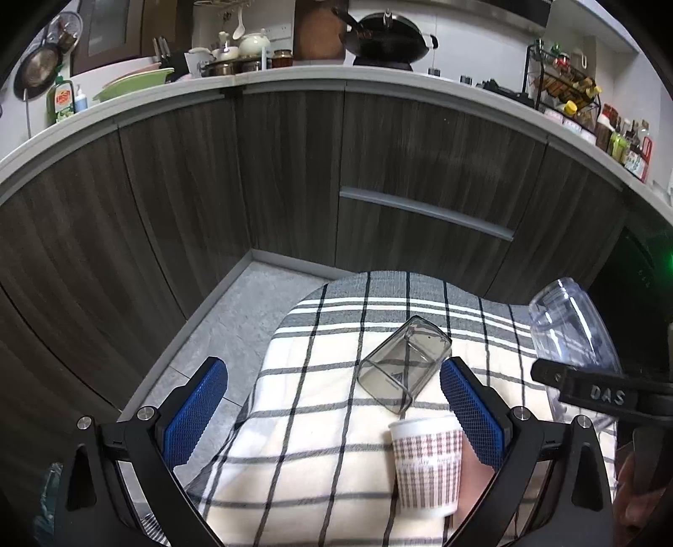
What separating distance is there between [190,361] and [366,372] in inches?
30.12

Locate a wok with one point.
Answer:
[387,38]

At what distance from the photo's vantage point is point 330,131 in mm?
669

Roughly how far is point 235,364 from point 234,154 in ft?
2.40

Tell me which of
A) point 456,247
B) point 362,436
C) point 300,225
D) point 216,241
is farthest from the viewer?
point 300,225

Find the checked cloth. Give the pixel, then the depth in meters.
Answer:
[319, 420], 0.242 meters

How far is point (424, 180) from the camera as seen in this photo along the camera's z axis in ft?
2.25

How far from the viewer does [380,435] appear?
232mm

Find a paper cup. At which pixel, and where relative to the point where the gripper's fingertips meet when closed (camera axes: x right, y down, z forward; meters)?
(427, 463), offset (0.076, 0.108, 0.033)

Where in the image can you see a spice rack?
(564, 84)

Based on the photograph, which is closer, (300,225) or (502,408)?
(502,408)

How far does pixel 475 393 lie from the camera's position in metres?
0.08

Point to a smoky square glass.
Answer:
[403,364]

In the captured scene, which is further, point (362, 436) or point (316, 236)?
point (316, 236)

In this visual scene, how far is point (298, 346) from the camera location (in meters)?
0.31

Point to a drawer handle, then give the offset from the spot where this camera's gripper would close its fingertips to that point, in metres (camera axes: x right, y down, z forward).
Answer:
[425, 212], offset (0.284, -0.260, 0.614)

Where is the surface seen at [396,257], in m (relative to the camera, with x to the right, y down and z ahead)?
(0.220, -0.100, 0.894)

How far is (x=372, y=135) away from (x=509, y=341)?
625mm

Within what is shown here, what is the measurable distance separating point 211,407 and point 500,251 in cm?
89.3

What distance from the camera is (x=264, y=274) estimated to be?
44.06 inches

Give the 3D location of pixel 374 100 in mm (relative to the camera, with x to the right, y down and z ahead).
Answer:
(110, -505, 570)

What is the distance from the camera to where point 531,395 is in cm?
25.2

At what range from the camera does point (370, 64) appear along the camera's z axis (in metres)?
0.65
